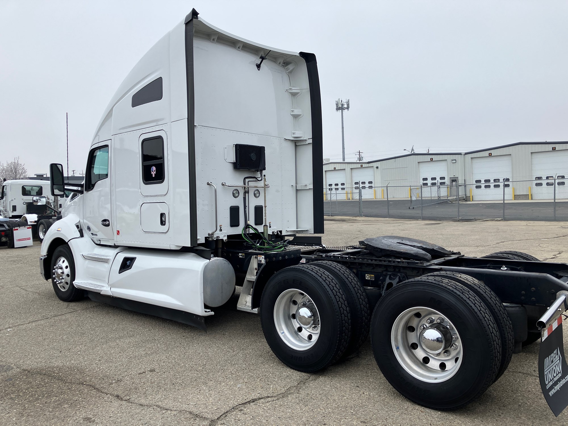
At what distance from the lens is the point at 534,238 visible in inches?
507

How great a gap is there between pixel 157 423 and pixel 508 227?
1636 centimetres

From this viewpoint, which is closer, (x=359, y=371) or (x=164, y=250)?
(x=359, y=371)

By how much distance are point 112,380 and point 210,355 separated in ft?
3.17

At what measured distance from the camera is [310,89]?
235 inches

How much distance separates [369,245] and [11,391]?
3.45 metres

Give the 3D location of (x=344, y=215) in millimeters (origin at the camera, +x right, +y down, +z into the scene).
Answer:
(3913, 137, 27688)

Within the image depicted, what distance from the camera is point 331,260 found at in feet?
14.5

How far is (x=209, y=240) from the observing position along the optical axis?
5191mm

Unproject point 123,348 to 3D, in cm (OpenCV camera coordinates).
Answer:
(-175, 148, 471)

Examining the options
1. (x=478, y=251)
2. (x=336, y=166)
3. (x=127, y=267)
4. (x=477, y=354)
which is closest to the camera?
(x=477, y=354)

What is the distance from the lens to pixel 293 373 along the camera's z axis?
3953mm

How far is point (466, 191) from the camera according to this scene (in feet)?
125

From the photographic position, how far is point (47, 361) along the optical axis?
4355 mm

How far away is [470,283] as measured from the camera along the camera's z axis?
3.21 meters

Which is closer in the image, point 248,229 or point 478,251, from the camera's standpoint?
point 248,229

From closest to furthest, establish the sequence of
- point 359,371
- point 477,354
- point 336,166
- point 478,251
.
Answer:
point 477,354 < point 359,371 < point 478,251 < point 336,166

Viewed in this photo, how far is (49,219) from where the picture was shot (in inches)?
698

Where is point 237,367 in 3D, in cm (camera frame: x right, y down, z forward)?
(-44, 147, 409)

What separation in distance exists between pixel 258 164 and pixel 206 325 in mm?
2147

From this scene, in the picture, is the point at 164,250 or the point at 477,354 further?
the point at 164,250

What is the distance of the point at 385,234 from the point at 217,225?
11.1 metres

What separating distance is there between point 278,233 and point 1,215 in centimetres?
1826
